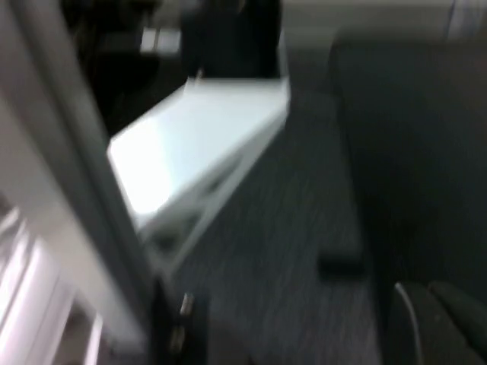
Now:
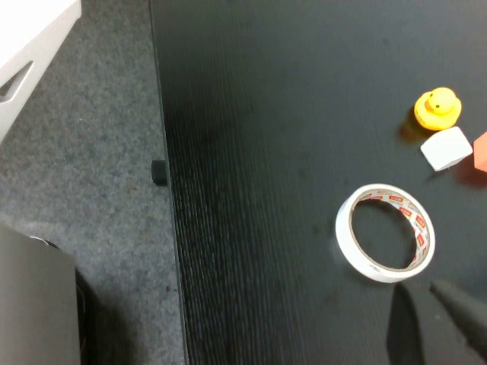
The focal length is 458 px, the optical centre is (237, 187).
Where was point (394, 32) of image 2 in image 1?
out of view
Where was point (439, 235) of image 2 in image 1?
out of view
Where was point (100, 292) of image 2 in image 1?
out of view
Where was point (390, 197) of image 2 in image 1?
out of view
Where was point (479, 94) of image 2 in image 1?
out of view
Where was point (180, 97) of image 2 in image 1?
[374, 181]
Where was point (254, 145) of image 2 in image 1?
[460, 231]
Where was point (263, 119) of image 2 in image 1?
[468, 202]
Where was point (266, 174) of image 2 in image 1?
[478, 263]
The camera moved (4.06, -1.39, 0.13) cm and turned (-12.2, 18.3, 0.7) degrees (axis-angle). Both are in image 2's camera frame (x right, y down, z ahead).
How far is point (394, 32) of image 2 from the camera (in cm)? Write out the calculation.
Same point in image 1: out of view, so can't triangulate
Depth ≈ 54.0 cm
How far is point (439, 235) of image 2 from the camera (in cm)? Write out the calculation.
Same point in image 1: out of view, so can't triangulate
Depth ≈ 45.5 cm
